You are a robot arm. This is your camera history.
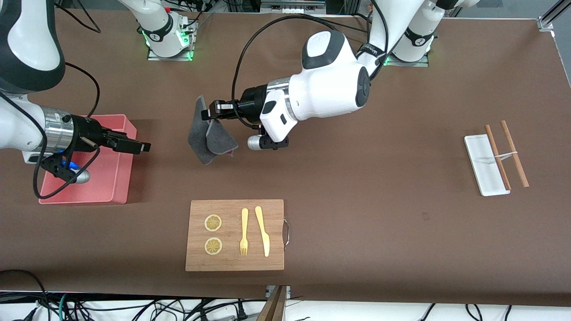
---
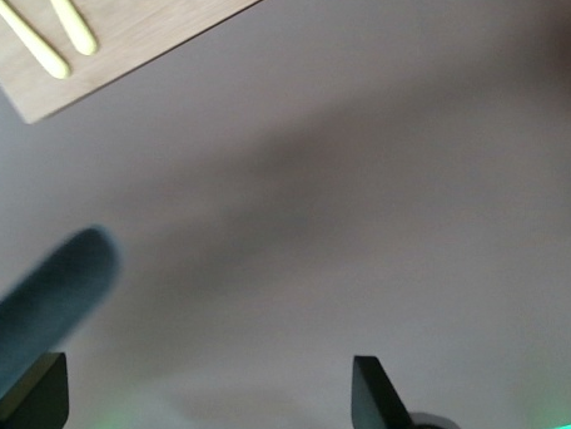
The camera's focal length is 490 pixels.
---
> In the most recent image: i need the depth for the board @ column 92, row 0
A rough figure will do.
0.45 m
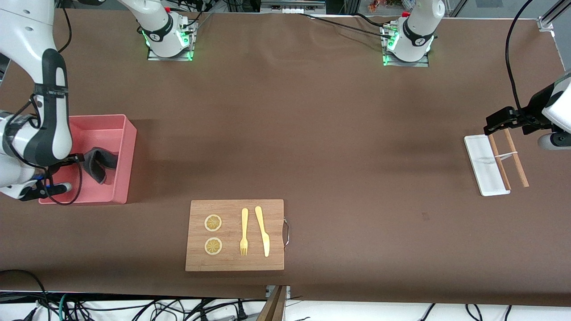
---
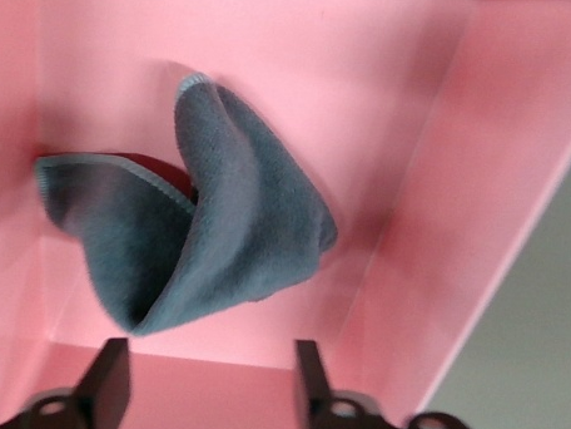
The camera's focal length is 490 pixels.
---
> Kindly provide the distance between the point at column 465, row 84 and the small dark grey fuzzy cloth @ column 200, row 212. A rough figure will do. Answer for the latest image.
0.15 m
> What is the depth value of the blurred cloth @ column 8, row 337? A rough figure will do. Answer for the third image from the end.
0.29 m
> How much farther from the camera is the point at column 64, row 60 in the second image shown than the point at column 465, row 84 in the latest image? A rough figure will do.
0.23 m
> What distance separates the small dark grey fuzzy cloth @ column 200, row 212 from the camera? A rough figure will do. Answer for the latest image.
0.24 m
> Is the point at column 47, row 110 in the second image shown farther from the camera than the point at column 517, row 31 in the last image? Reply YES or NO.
YES
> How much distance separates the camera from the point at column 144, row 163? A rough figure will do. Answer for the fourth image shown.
0.28 m
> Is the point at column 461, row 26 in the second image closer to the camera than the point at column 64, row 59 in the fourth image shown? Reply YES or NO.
NO
